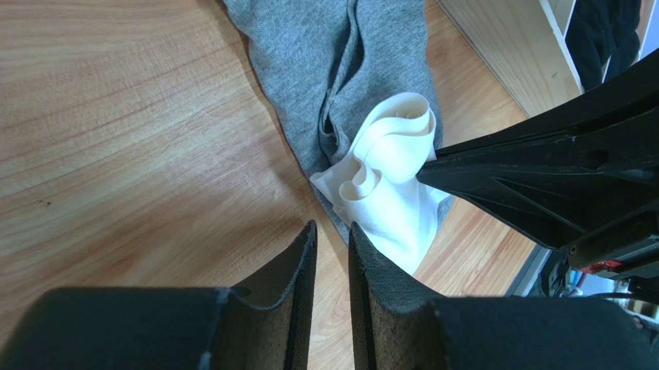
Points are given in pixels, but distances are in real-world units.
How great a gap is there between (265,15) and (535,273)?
417 mm

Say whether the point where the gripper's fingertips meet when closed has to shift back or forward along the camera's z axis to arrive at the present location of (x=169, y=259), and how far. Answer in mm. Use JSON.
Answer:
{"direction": "back", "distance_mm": 32}

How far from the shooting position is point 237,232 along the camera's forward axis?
0.13 metres

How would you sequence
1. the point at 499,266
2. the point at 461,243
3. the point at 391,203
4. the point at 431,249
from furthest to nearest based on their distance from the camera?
the point at 499,266 → the point at 461,243 → the point at 431,249 → the point at 391,203

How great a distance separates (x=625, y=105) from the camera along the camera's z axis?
123mm

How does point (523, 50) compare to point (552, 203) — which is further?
point (523, 50)

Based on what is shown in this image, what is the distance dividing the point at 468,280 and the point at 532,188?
0.488 ft

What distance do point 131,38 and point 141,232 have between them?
61 mm

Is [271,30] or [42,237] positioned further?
[271,30]

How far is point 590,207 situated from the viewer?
0.15m

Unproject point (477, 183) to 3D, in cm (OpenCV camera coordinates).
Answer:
(7.2, -0.3, 16.7)

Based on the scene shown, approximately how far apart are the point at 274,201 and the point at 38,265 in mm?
78

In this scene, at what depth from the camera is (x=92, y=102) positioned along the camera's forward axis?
0.314 ft

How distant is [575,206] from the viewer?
0.504 ft

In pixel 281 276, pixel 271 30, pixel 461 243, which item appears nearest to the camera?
pixel 281 276

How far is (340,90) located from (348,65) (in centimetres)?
1.1

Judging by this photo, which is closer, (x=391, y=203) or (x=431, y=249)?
(x=391, y=203)

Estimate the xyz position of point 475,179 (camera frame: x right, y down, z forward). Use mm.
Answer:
(70, -4, 165)

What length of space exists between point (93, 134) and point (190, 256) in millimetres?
51

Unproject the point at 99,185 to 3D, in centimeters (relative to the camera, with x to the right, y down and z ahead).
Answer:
(-7.1, -0.1, 10.0)

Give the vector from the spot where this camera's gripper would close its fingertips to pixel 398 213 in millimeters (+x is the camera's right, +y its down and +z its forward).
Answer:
(30, -8, 2)

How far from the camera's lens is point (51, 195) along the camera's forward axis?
0.306 ft

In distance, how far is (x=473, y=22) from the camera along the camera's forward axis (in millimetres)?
198

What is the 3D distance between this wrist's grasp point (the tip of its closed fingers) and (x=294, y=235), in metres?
0.02

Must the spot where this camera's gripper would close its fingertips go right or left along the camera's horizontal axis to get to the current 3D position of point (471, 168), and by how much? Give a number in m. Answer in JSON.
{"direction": "right", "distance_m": 0.067}

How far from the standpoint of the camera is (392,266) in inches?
3.76

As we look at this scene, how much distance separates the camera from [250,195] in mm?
135
